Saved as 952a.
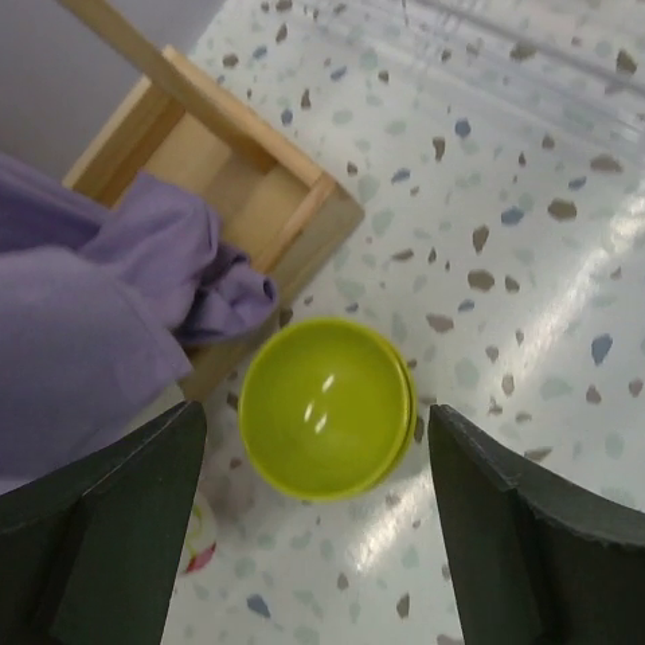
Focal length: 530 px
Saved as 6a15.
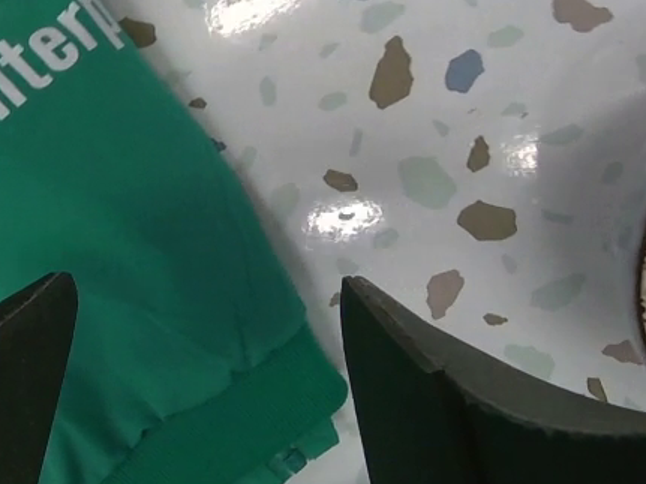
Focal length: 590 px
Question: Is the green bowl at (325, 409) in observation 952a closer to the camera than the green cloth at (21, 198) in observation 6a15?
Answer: nope

